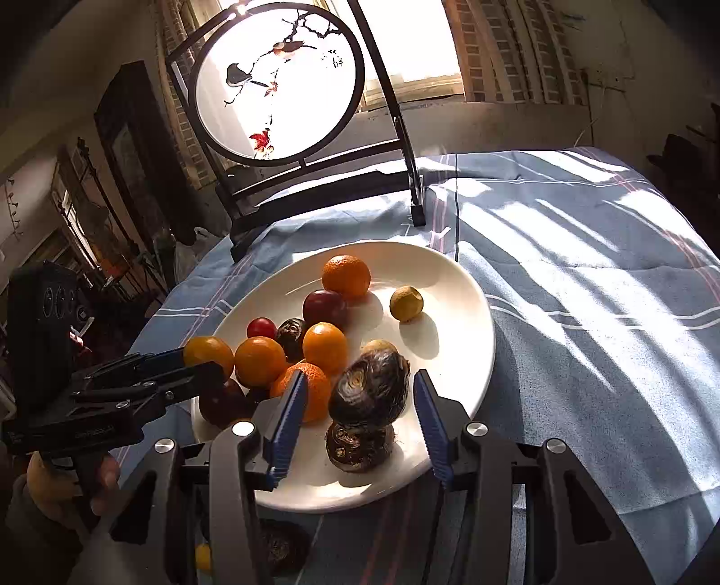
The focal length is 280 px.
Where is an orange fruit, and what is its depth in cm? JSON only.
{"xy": [346, 275], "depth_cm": 24.5}
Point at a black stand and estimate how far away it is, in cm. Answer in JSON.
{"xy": [373, 183], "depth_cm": 41.5}
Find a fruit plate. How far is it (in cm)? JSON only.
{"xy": [448, 340], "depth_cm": 19.2}
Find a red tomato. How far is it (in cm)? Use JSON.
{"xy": [261, 327], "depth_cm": 25.0}
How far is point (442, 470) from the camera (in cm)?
7.2
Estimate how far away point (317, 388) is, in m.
0.178
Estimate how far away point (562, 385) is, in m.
0.147
